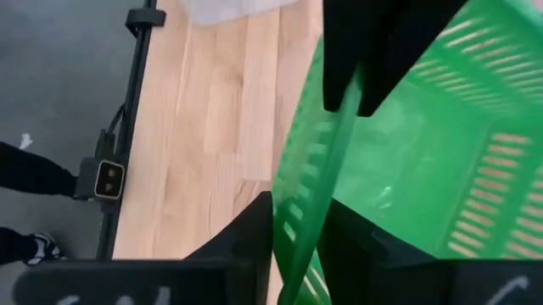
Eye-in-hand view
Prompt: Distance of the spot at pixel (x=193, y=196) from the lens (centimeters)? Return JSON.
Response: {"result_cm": 34.7}

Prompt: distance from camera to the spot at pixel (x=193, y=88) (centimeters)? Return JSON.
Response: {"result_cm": 37.8}

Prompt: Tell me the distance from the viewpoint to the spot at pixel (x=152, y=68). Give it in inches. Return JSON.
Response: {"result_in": 15.4}

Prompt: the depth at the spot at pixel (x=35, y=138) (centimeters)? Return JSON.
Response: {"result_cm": 130.2}

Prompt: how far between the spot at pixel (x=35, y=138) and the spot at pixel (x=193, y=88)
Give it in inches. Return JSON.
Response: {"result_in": 53.9}

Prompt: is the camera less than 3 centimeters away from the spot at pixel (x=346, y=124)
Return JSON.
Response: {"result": false}

